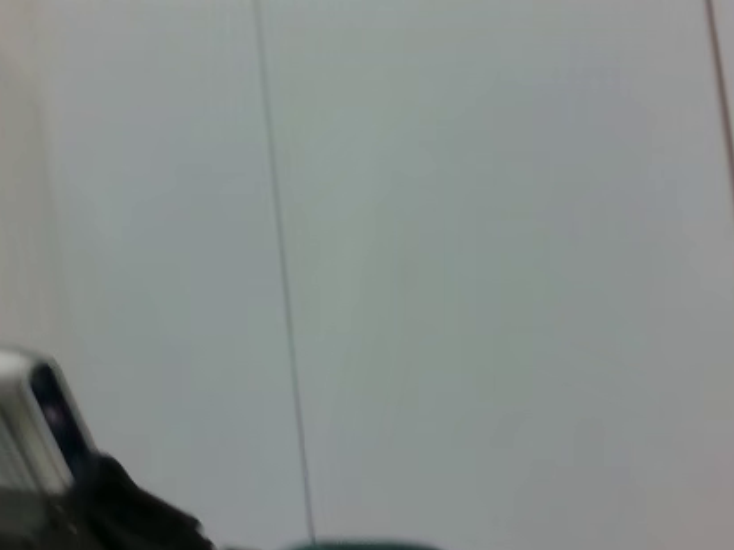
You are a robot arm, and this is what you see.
Prompt: Estimate the real-world distance between the surface at (x=473, y=244) and the surface at (x=16, y=157). Measure in centimeters.
Response: approximately 76.4 cm

Prompt: Report the depth value at the surface at (x=473, y=244). Measure in centimeters.
Response: approximately 71.1 cm

Prompt: With the surface at (x=239, y=292) as zero, what's the depth of the surface at (x=16, y=157) (centimeters)?
Response: approximately 37.9 cm

